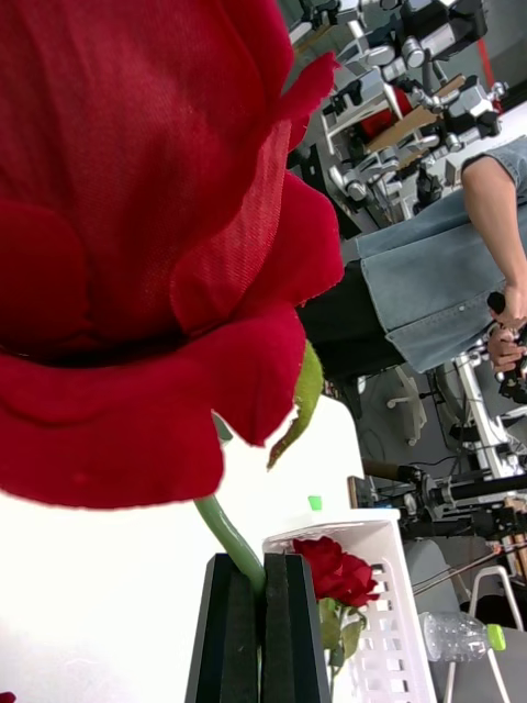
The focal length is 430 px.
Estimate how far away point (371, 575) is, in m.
0.606
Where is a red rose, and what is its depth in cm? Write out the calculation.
Pixel: (334, 572)
Edges: (323, 537), (354, 606)
Apparent span = √((354 − 323)² + (606 − 537)²) = 76 px
Real span ≈ 10.1 cm
Depth = focal length × real span / apparent span = 430 × 10.1 / 76 = 57.1 cm
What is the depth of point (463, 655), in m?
0.638
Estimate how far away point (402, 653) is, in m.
0.609
